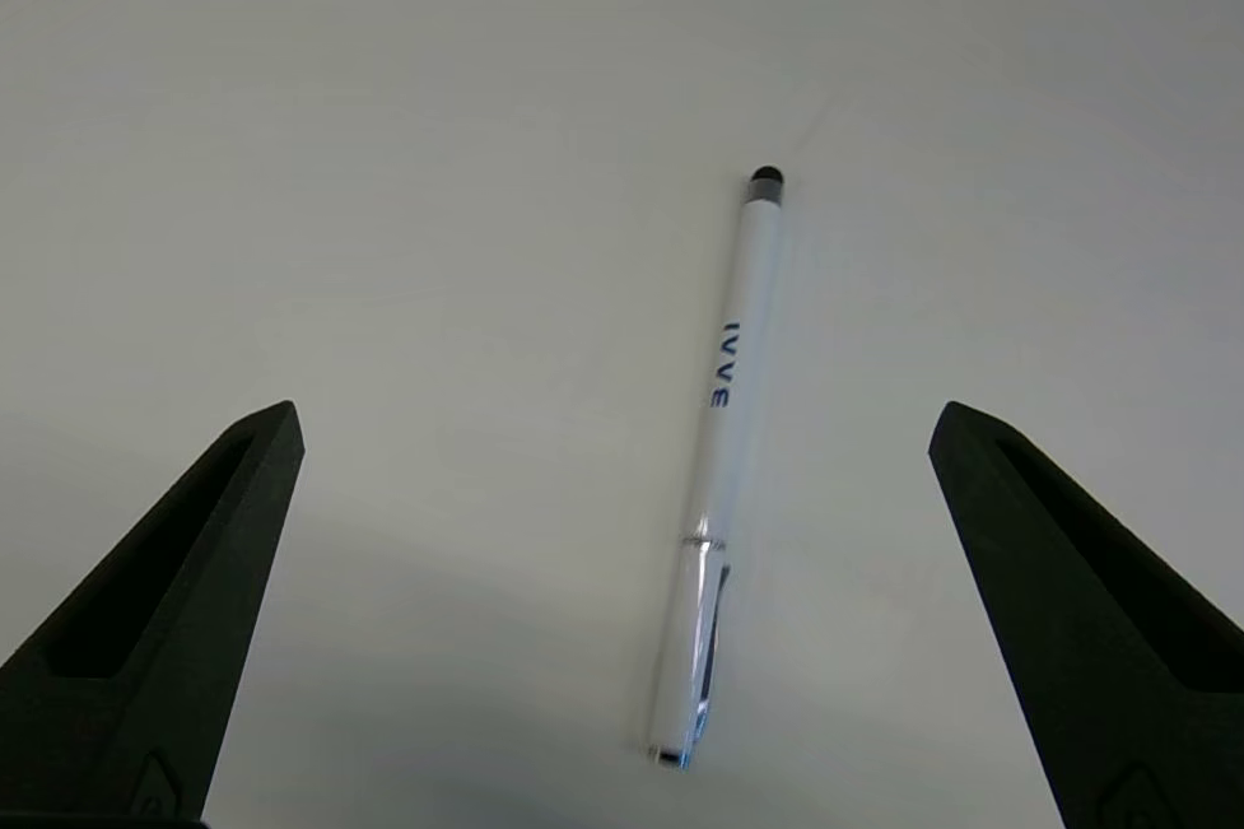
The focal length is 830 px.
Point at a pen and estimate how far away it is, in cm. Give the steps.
Pixel: (727, 446)
Edges: (668, 764), (767, 166)
Span in pixels = √((767 − 668)² + (764 − 166)²) = 606 px
Physical span ≈ 18.4 cm
Distance = focal length × physical span / span in pixels = 830 × 18.4 / 606 = 25.2 cm
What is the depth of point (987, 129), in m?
0.265
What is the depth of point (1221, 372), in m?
0.243
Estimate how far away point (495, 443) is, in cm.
25.1
